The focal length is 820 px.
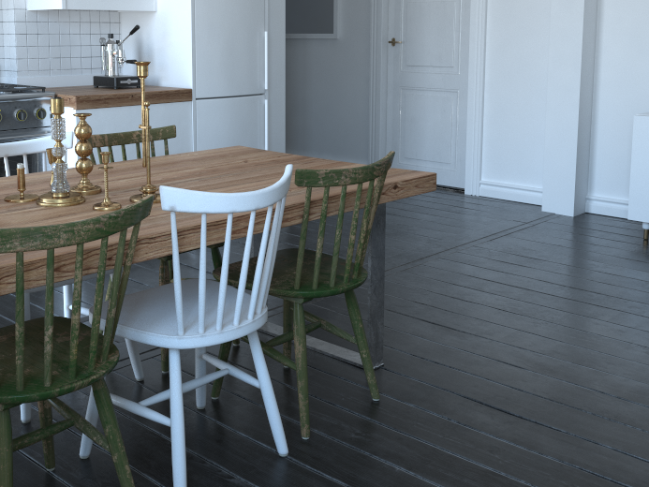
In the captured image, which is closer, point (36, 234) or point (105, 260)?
point (36, 234)

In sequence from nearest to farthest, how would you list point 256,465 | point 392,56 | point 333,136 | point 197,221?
1. point 197,221
2. point 256,465
3. point 392,56
4. point 333,136

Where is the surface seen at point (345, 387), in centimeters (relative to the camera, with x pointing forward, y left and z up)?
(291, -7, -49)

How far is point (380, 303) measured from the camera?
9.94 ft

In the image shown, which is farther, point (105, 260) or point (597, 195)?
point (597, 195)

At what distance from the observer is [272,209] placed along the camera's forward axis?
2.13 meters

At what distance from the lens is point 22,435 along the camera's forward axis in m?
2.03

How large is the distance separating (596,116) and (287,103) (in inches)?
111

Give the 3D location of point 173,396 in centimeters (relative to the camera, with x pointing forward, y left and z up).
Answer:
(216, 39, -39)

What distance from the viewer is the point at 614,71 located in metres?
5.36

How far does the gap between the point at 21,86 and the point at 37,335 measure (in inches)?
103

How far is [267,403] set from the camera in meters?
2.41

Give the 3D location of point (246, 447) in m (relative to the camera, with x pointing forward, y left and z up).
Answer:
(2.49, 0.23, -0.59)

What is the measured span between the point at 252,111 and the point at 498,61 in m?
1.94

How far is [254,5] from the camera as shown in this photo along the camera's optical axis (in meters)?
4.94

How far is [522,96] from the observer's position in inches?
229

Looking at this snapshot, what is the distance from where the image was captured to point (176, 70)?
4779 millimetres

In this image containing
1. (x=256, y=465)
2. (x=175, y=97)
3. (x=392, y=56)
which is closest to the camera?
(x=256, y=465)

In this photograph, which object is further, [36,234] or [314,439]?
[314,439]

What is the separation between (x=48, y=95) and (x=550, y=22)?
3366 mm

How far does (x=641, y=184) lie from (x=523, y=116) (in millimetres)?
1215

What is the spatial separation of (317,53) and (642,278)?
3681 millimetres

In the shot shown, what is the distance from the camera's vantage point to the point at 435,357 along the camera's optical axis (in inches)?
125
